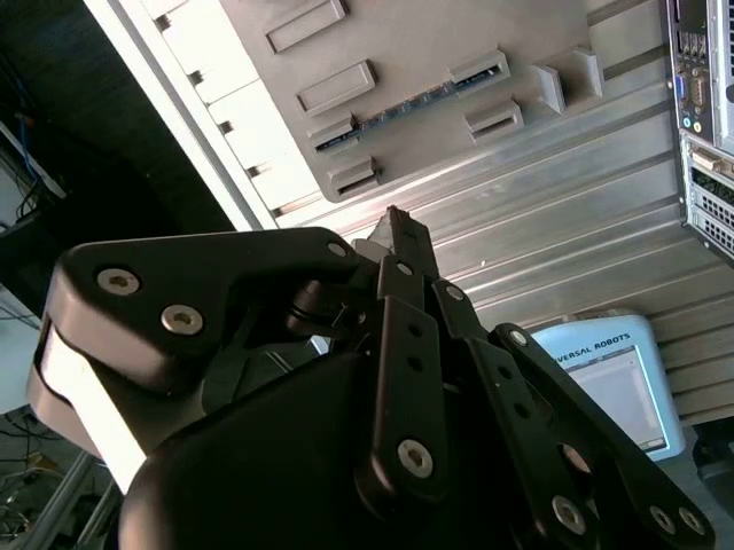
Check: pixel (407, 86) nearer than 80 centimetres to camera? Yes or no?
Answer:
yes
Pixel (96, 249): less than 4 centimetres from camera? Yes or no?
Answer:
no
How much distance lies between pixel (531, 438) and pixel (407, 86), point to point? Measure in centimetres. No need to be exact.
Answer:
29 centimetres
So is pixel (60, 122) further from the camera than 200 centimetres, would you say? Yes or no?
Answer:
no
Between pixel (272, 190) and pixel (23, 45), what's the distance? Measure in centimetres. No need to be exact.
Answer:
113 centimetres
